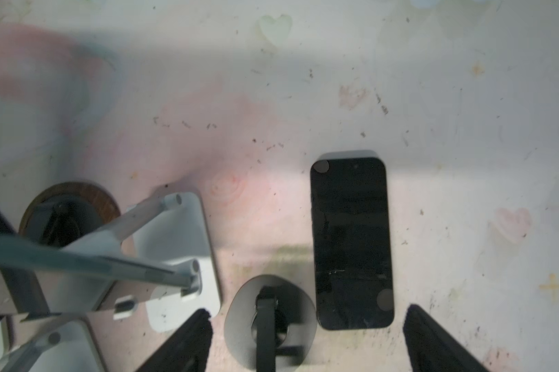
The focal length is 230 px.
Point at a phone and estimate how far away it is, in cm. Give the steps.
Pixel: (348, 182)
Endpoints: (313, 245), (389, 241)
Size in pixels = sqrt((389 - 313)^2 + (245 - 241)^2) = 76 px
Real size: about 7.1 cm
Depth = focal length * real size / size in pixels = 230 * 7.1 / 76 = 21.5 cm
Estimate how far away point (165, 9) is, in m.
0.24
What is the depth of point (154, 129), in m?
0.23
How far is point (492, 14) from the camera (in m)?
0.24
